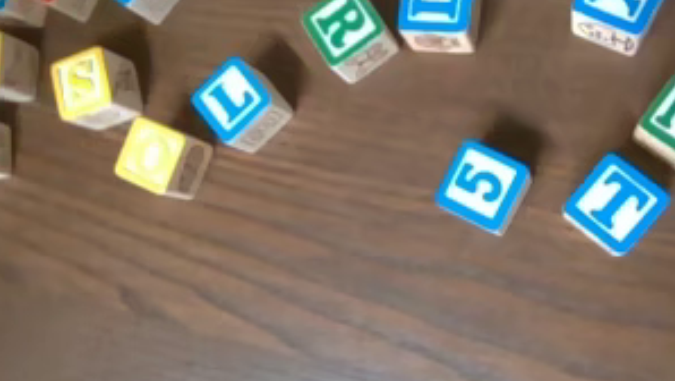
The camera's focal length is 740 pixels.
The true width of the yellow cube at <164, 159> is 41 mm.
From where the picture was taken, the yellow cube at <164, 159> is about 346 mm away.
